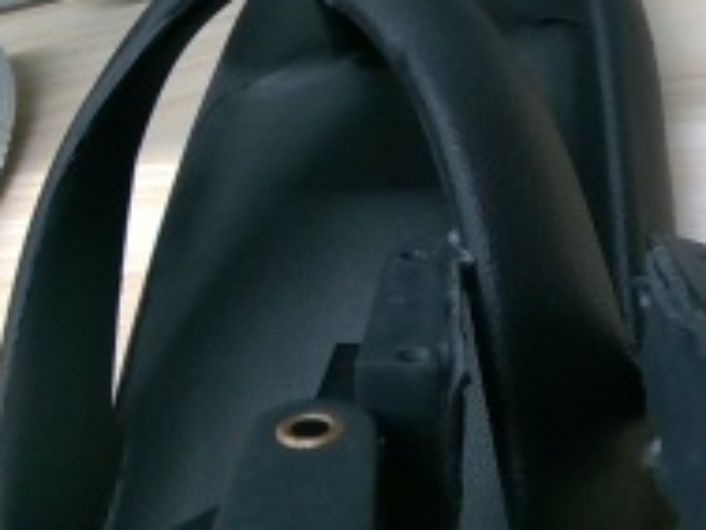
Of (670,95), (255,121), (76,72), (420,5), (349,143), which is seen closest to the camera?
(420,5)

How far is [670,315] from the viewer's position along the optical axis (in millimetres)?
80

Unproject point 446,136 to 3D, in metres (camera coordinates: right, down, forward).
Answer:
(0.011, -0.015, 0.092)

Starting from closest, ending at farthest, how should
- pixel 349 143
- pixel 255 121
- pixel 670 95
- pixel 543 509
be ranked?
pixel 543 509, pixel 670 95, pixel 349 143, pixel 255 121

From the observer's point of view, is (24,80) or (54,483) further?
(24,80)

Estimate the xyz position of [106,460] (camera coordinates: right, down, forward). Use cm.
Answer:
(-5.2, 4.2, 18.5)

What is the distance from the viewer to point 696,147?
15.6cm

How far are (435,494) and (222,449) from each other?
10.4cm

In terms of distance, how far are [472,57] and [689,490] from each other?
0.054 meters

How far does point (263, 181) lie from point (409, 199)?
1.61 inches

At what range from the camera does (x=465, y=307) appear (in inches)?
3.39

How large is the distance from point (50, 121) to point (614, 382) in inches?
10.04

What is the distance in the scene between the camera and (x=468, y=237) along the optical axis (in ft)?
0.289

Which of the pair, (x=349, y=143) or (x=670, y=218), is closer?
(x=670, y=218)

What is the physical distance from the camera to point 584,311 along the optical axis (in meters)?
0.089

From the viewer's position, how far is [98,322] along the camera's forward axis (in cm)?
19.6

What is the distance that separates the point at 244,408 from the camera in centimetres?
17.2

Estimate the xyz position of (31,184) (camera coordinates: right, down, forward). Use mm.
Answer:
(-101, -26, 278)

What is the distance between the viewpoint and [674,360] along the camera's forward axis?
0.259 feet

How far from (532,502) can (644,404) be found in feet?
0.060

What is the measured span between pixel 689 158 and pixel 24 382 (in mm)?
148

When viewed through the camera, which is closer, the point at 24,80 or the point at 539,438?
the point at 539,438

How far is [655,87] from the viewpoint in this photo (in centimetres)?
15.6
